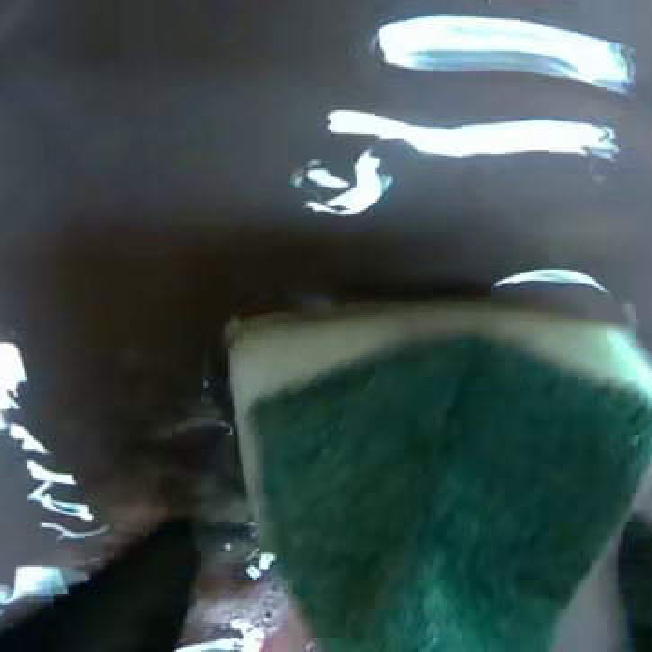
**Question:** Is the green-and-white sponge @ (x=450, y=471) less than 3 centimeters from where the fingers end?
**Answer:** Yep.

